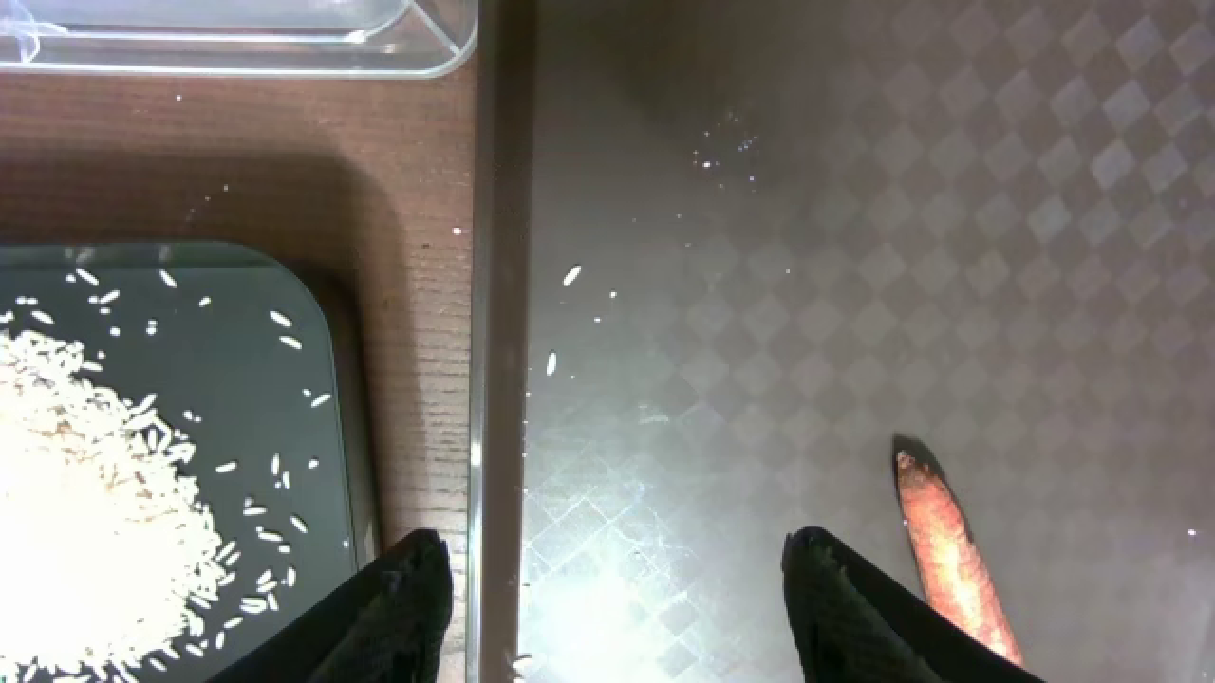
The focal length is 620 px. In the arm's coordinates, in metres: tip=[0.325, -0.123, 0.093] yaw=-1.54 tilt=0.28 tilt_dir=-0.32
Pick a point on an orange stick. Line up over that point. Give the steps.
Orange stick: pixel (955, 577)
Going straight down, the gripper lands at: (577, 389)
Error right in the image ≈ 0.120 m
Error up in the image ≈ -0.060 m
Image right, in the arm's axes = (cos(yaw), sin(yaw)) = (cos(-1.54), sin(-1.54)) = (0.031, -1.000)
Image up, in the arm's axes = (-sin(yaw), cos(yaw)) = (1.000, 0.031)
Move = error right · image right + error up · image up = 0.120 · (0.031, -1.000) + (-0.060) · (1.000, 0.031) = (-0.056, -0.122) m
Target = tip + move = (0.325, -0.123) + (-0.056, -0.122) = (0.269, -0.245) m
Length of the move = √((-0.056)² + (-0.122)²) = 0.134 m
Lined up already (within 0.02 m)? 0.134 ≥ 0.02, so no
